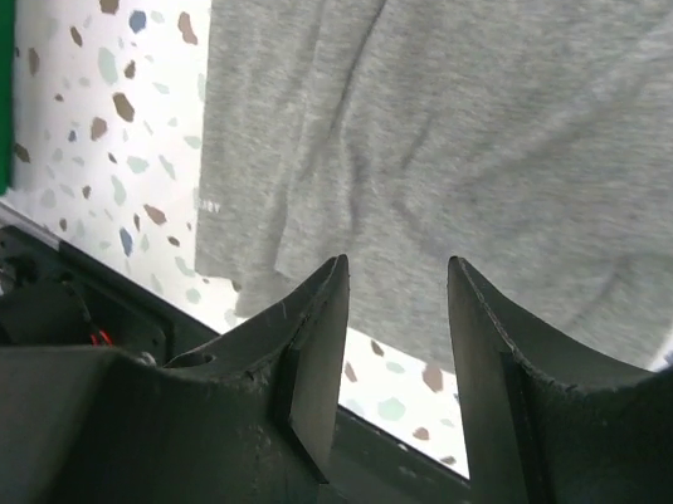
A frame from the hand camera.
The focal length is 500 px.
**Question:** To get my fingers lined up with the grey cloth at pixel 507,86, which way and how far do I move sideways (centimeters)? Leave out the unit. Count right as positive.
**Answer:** 4.7

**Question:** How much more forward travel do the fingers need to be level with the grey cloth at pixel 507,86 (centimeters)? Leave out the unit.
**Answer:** 9.4

